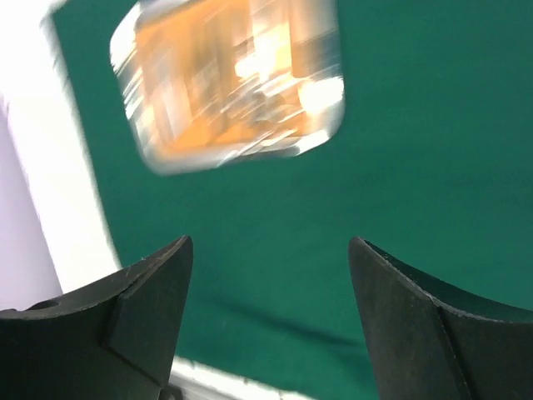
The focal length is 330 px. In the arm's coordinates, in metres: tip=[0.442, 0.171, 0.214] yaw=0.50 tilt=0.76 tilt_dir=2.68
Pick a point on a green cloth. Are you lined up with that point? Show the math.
Green cloth: at (425, 172)
Going straight down, the gripper lands at: (371, 174)
Error right in the picture ≈ 0.047 m
Error up in the picture ≈ 0.006 m
Picture right, in the arm's axes = (cos(yaw), sin(yaw)) = (cos(0.50), sin(0.50)) = (0.878, 0.479)
Picture up, in the arm's axes = (-sin(yaw), cos(yaw)) = (-0.479, 0.878)
Move = error right · picture right + error up · picture up = 0.047 · (0.878, 0.479) + 0.006 · (-0.479, 0.878) = (0.038, 0.028) m
Goal = tip + move = (0.442, 0.171) + (0.038, 0.028) = (0.480, 0.199) m
Length of the move = √(0.038² + 0.028²) = 0.047 m
Lined up (within 0.02 m)? 0.047 ≥ 0.02, so no
